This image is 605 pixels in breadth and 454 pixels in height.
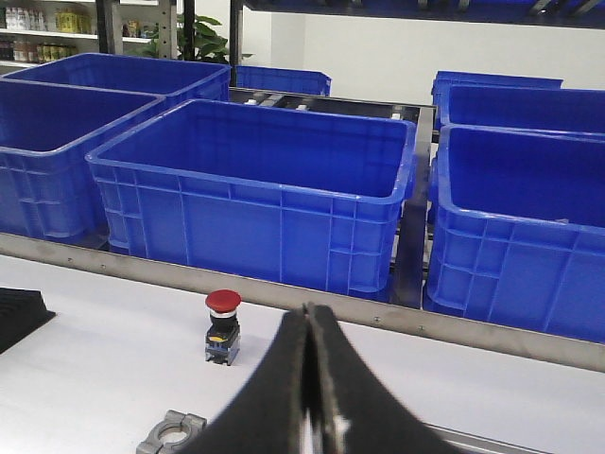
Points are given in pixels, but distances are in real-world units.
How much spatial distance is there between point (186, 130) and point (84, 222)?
0.833ft

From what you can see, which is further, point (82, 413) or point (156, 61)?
point (156, 61)

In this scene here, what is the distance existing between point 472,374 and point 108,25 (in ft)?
4.485

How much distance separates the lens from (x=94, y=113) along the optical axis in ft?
3.115

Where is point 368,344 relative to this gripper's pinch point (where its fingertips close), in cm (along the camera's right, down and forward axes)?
(8.1, 12.6, 45.7)

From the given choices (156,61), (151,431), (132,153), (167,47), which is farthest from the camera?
(167,47)

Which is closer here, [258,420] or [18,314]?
[258,420]

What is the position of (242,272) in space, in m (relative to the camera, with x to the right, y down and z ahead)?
(-0.080, 0.079, 0.652)

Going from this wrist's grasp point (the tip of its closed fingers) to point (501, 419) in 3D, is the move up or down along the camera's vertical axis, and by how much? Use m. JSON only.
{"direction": "down", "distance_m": 0.172}

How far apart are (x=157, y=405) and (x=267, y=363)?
430 millimetres

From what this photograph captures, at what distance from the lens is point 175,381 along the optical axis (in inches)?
19.47

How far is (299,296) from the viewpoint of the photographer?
2.059ft

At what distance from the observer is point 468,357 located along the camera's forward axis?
22.05 inches

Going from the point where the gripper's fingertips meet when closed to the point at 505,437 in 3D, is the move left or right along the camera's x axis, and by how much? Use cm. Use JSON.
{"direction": "right", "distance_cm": 19.4}

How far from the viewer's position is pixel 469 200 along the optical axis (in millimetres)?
826

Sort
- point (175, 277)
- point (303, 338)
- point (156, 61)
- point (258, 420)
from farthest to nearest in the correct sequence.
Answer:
1. point (156, 61)
2. point (175, 277)
3. point (303, 338)
4. point (258, 420)

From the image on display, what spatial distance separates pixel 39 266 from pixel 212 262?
0.911 feet

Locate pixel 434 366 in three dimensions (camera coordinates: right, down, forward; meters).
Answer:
(0.156, 0.174, 0.541)

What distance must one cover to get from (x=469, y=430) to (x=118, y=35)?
4.690ft

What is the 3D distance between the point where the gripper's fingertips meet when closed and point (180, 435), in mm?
372

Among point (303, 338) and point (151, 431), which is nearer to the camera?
point (303, 338)

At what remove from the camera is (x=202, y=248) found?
64.9 cm

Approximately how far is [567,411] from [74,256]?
671 mm

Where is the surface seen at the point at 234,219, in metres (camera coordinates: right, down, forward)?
(-0.085, 0.005, 0.611)

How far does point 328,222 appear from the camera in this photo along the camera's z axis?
1.880 ft

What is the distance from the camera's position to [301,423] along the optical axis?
0.230 feet

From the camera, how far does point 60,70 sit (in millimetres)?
1180
